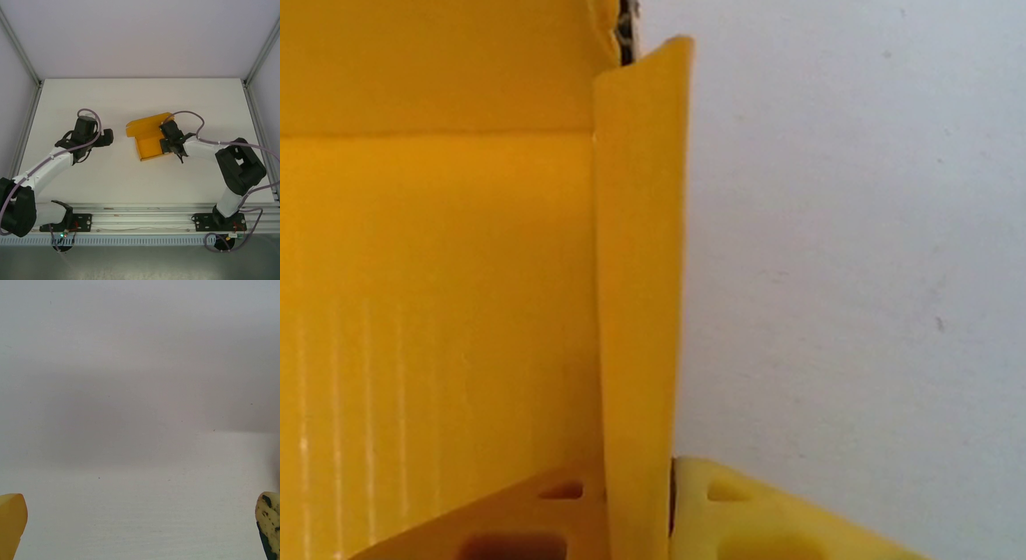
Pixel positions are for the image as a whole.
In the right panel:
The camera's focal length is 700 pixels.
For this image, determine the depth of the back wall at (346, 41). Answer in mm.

88 mm.

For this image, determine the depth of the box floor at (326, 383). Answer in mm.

110 mm.

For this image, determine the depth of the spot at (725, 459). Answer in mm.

113 mm.

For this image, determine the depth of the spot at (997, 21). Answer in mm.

119 mm.

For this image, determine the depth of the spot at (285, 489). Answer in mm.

109 mm.

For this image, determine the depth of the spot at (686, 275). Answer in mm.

114 mm.

